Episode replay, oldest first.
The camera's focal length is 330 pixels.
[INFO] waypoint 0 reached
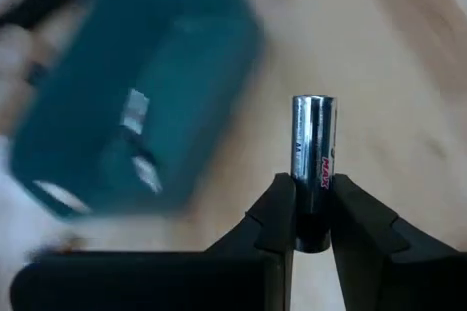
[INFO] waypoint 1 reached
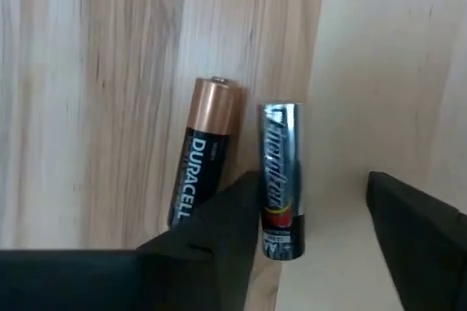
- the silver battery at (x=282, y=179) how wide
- 1.1 centimetres
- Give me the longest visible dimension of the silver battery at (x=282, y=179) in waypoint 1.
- 4.6 centimetres
